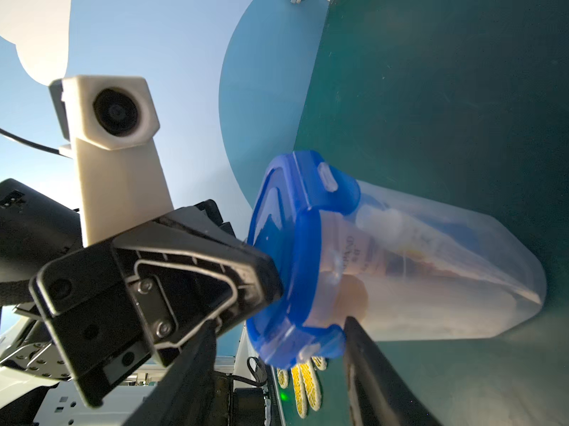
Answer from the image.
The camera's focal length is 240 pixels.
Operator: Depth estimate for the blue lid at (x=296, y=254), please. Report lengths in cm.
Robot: About 8.7 centimetres
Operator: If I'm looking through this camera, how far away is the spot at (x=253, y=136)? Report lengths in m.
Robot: About 0.585 metres
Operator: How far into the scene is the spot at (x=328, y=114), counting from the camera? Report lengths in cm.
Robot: About 41.3 centimetres
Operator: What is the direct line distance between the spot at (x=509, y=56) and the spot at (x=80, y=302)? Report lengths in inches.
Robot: About 11.0 inches
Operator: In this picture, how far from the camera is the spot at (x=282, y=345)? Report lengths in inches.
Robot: About 3.8 inches
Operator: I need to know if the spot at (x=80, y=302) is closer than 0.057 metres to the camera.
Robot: No
